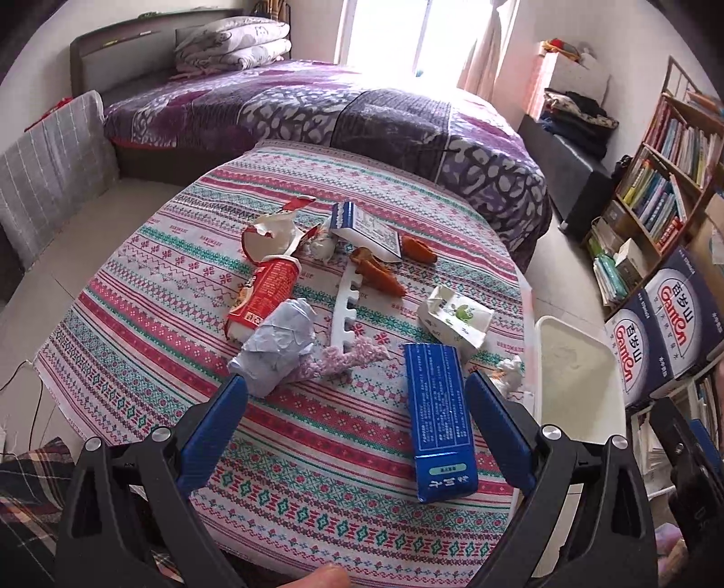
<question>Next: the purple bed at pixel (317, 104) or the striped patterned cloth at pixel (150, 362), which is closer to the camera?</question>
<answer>The striped patterned cloth.</answer>
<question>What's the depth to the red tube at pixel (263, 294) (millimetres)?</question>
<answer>Approximately 261 millimetres.</answer>
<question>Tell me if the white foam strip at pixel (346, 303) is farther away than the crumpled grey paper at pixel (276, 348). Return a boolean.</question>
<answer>True</answer>
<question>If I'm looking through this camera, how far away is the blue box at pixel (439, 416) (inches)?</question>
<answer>Approximately 8.6 inches.</answer>
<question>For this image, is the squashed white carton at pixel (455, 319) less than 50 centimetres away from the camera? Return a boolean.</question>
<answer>True</answer>
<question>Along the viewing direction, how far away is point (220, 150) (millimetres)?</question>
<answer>Approximately 658 millimetres.</answer>
